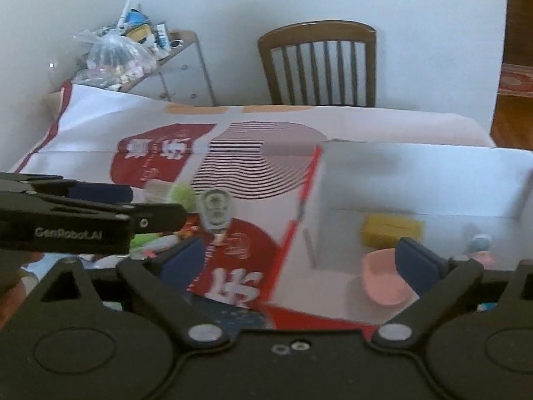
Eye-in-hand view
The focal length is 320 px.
to get centred horizontally in the frame, the pink dish at pixel (379,278) needs to go left.
Centring the yellow block at pixel (390,230) horizontally in the photo means moving it to the left.
